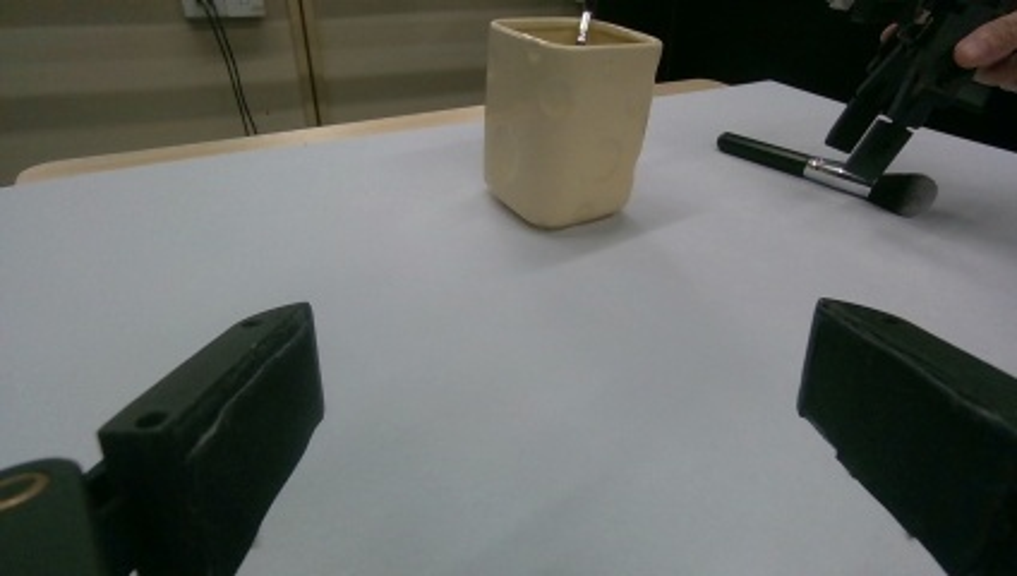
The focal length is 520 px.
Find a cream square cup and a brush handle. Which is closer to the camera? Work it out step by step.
Cream square cup: at (569, 92), depth ≈ 27.1 cm
Brush handle: at (754, 150), depth ≈ 44.1 cm
Comparison: 27.1 < 44.1
Closer to the camera: cream square cup
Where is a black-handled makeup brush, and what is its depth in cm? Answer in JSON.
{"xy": [903, 193], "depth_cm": 37.3}
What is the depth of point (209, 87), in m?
1.241
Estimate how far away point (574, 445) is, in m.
0.199
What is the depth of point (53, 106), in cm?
109.2
